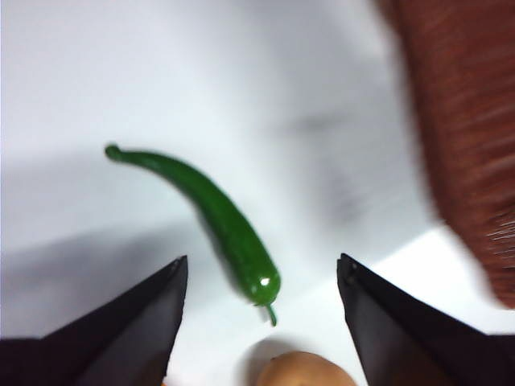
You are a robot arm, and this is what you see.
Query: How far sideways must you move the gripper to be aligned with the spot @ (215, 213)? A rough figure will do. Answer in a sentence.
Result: My estimate is 4 centimetres left.
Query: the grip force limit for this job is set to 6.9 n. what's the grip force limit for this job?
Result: the grip force limit is 6.9 n.
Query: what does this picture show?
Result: a close-up of a curved green vegetable, like a chili pepper, on a white surface, with dark gripper fingers at the bottom and a reddish-brown object on the right.
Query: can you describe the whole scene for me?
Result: a thin, curved green vegetable that looks like a chili pepper lies on a white surface between two dark gripper fingers. there's a blurry reddish-brown object along the right side, and part of a rounded tan or orange object shows at the bottom edge.
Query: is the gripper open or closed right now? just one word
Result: open
